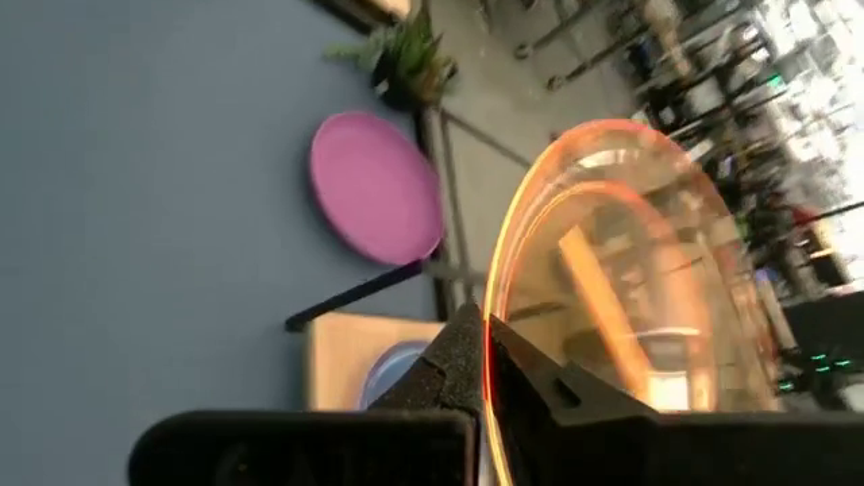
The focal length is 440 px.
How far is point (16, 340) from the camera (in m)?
0.26
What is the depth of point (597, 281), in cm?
16.0
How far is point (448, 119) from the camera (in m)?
2.36
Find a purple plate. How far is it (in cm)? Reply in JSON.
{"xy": [373, 174], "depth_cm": 53.7}
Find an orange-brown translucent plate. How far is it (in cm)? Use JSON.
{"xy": [618, 250], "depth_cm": 16.8}
